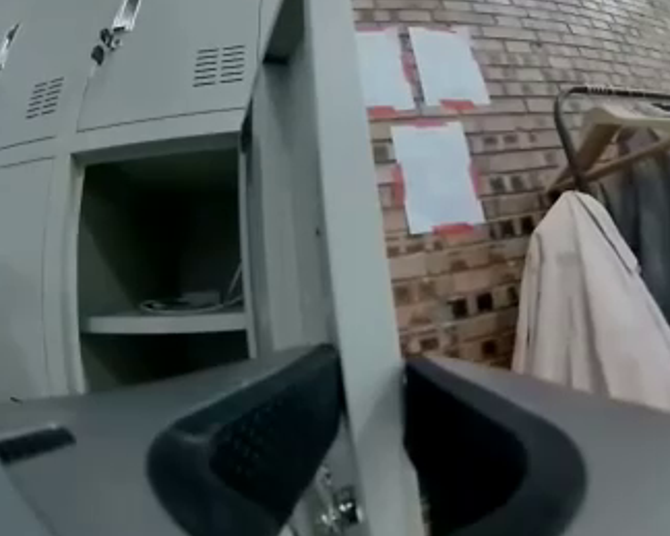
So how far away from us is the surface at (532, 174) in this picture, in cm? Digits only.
76.2

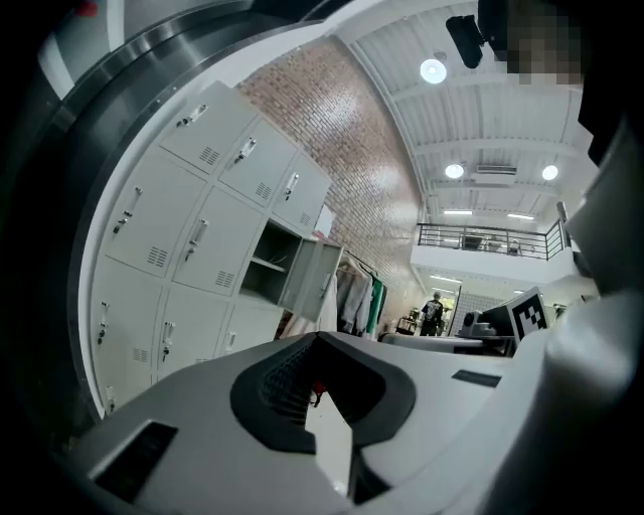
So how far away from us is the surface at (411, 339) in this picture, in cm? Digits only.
11.8

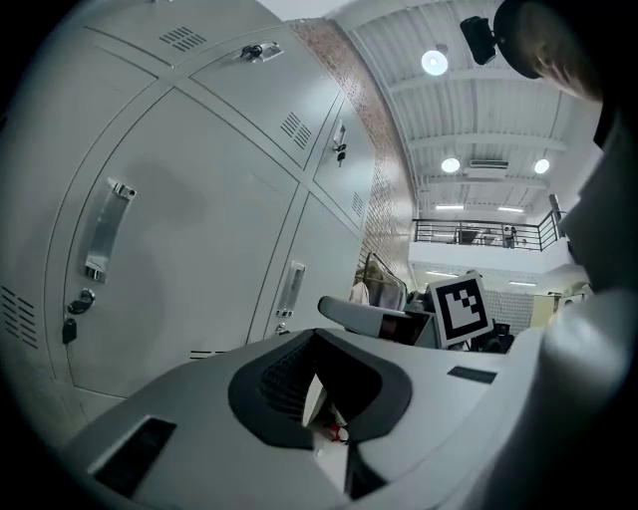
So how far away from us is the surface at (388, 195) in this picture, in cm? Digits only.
218.2

